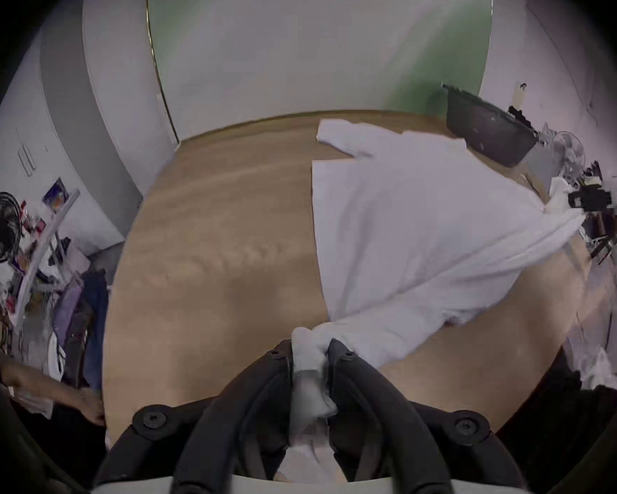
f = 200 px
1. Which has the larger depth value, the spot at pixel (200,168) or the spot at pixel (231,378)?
The spot at pixel (200,168) is deeper.
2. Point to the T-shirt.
(413,220)
